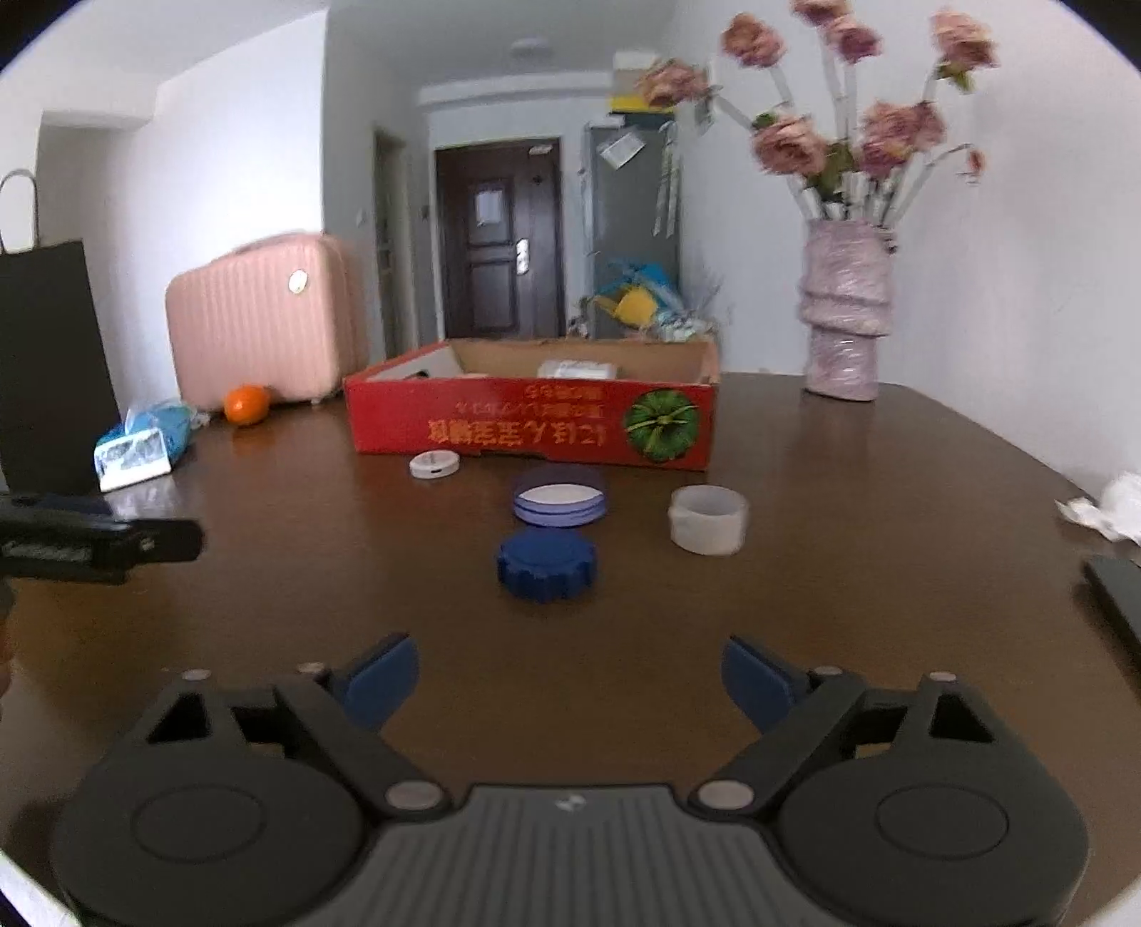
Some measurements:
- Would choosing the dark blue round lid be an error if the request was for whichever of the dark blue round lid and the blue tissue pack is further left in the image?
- Yes.
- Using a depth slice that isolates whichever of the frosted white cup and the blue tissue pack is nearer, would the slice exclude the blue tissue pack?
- Yes.
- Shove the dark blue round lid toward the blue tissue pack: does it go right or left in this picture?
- Left.
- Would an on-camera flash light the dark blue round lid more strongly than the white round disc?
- Yes.
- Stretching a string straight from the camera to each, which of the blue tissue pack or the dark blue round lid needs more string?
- The blue tissue pack.
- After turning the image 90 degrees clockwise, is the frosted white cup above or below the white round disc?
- Below.
